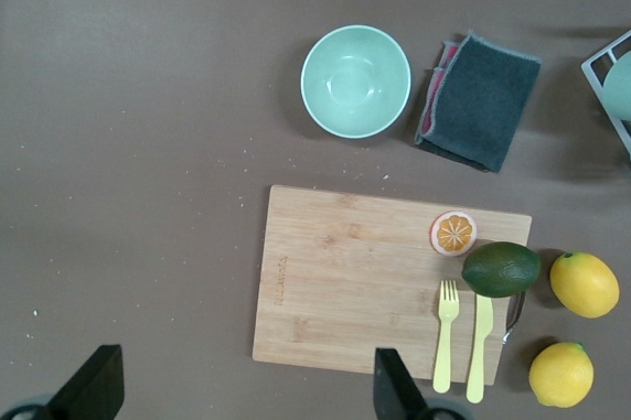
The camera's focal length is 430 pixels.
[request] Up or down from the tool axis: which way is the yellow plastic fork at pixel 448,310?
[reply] Down
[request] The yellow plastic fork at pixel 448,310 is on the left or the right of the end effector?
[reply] Right
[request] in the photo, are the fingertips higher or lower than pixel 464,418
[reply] Higher
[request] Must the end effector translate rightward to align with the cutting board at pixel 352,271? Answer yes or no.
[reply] Yes
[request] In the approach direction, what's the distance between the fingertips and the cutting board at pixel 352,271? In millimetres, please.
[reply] Approximately 372mm
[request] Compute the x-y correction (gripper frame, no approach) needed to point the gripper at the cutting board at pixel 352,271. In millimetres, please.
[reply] Right 105mm / down 72mm
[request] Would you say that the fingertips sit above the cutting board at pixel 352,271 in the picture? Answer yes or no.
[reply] No
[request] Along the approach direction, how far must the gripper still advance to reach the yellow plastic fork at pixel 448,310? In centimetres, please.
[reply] Approximately 35.9cm
